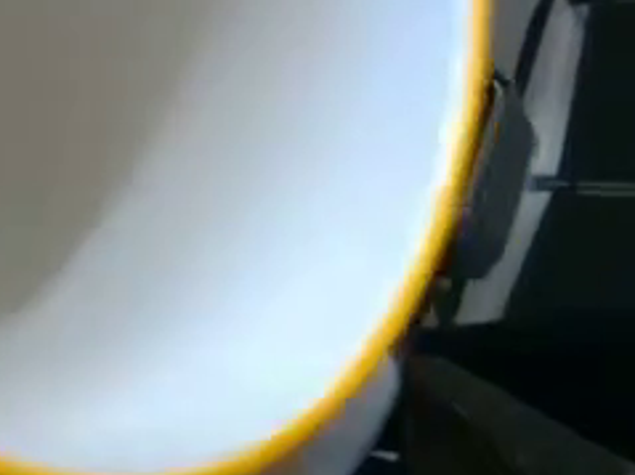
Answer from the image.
The depth of pixel 383,30 is 9.6 cm.
The depth of pixel 360,19 is 9.8 cm.
The depth of pixel 572,208 is 229.2 cm.
The depth of pixel 312,282 is 9.2 cm.
The depth of pixel 320,256 is 9.3 cm.
The depth of pixel 89,149 is 12.2 cm.
